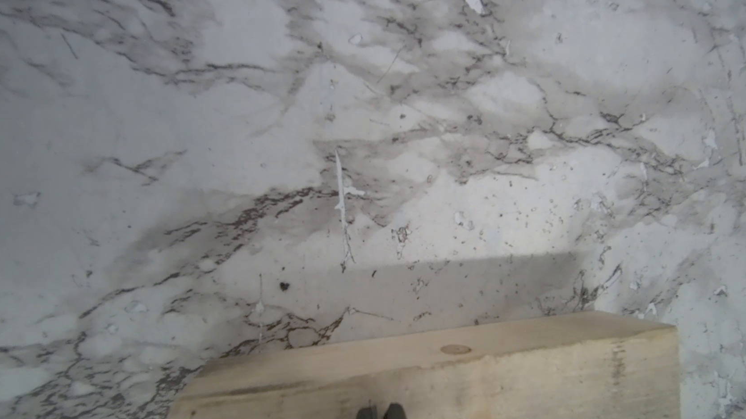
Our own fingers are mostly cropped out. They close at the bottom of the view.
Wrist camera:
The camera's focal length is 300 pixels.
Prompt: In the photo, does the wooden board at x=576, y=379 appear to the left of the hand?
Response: No.

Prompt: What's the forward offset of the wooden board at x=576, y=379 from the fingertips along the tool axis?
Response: 9 millimetres.

